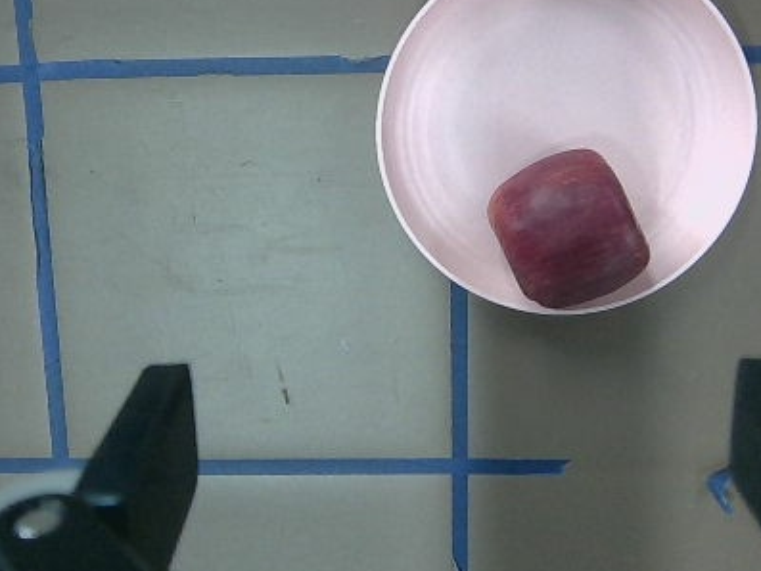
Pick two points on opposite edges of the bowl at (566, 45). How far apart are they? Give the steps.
Real span ≈ 19.8 cm
Opposite edges: (376, 126), (756, 126)
Span in the image = 756 − 376 = 380 px
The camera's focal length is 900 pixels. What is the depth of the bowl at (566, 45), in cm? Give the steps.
Depth = focal length × real span ÷ span in the image = 900 × 19.8 ÷ 380 = 46.9 cm
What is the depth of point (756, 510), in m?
0.136
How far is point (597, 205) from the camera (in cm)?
42.8
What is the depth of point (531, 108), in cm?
49.1
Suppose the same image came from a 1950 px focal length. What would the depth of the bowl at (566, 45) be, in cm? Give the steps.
Depth = focal length × real span ÷ span in the image = 1950 × 19.8 ÷ 380 = 101.6 cm
